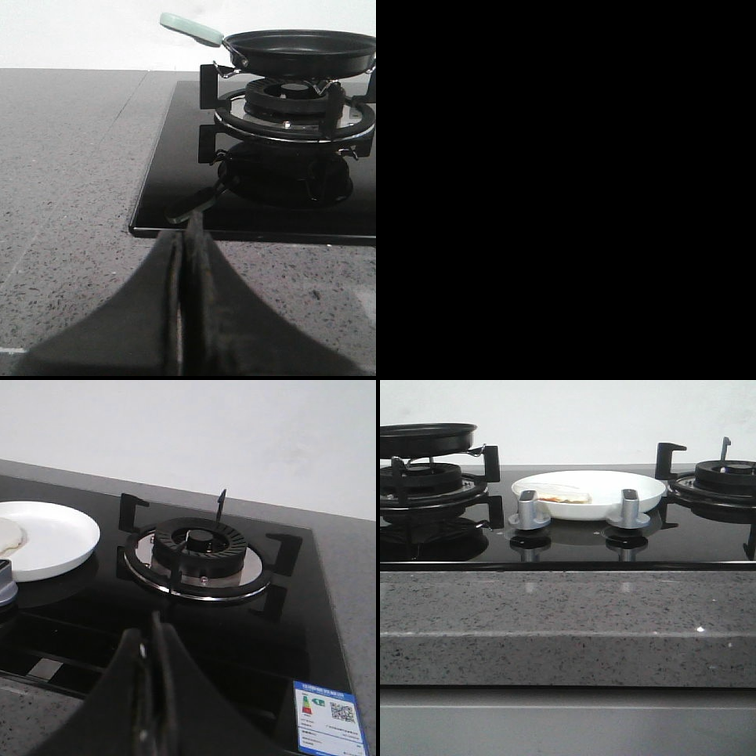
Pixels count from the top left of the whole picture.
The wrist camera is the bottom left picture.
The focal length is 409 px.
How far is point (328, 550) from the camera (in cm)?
57.6
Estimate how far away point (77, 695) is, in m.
0.30
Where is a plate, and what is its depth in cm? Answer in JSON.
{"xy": [58, 535], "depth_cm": 51.7}
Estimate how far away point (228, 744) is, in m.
0.06
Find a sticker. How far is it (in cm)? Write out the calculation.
Position in the image: (328, 719)
Opposite edges: (295, 718), (359, 718)
Size in the image = 359 − 295 = 64 px
Actual size ≈ 4.8 cm
Distance from the camera = focal length × actual size / size in the image = 409 × 4.8 / 64 = 30.7 cm
